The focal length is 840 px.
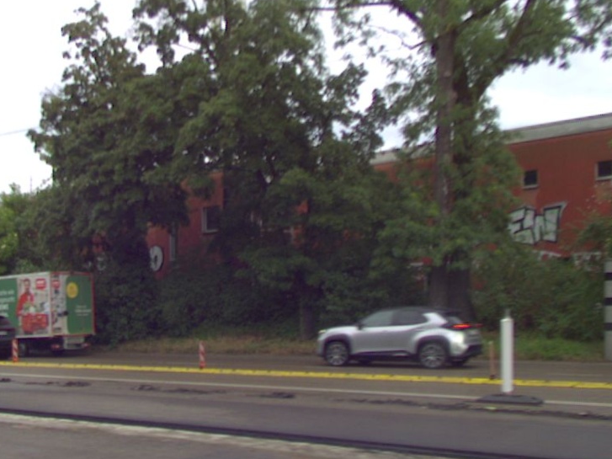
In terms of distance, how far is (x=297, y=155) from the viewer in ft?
87.5

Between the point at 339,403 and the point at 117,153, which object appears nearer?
the point at 339,403

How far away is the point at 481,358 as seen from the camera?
66.6 feet

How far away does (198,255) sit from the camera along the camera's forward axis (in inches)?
1235

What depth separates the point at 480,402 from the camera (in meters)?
13.7

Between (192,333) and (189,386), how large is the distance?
1301cm

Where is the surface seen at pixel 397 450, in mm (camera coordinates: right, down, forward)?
(985, 2352, 9353)

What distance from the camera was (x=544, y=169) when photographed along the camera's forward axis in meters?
32.0

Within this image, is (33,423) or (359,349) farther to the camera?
(359,349)

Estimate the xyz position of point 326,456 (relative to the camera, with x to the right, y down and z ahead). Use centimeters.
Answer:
(22, 243, 929)

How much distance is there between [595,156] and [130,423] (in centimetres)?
2341

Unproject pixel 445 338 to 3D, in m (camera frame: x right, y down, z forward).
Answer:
(3.24, 2.55, 20.71)

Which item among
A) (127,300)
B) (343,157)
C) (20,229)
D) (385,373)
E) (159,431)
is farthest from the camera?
(20,229)

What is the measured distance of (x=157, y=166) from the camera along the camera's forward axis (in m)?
32.8

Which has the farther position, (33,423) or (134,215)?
(134,215)

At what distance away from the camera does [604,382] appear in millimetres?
17374

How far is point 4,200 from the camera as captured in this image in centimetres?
3741

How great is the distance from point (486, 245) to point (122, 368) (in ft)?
37.4

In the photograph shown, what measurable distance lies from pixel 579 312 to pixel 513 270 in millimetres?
2666

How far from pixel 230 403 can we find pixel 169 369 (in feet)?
36.5

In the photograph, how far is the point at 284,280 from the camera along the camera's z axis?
1052 inches

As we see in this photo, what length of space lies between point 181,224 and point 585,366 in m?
14.8

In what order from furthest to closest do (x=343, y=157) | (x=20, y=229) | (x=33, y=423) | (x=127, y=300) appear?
1. (x=20, y=229)
2. (x=127, y=300)
3. (x=343, y=157)
4. (x=33, y=423)
